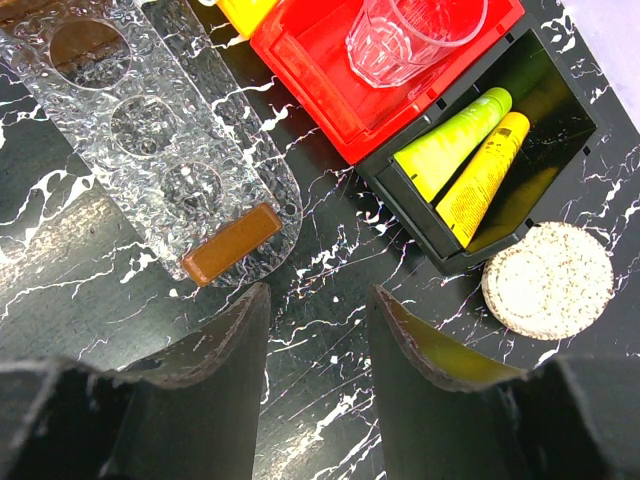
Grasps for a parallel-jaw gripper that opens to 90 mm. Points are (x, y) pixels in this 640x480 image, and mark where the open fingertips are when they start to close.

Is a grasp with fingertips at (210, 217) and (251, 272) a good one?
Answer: Yes

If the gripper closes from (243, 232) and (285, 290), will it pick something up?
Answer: No

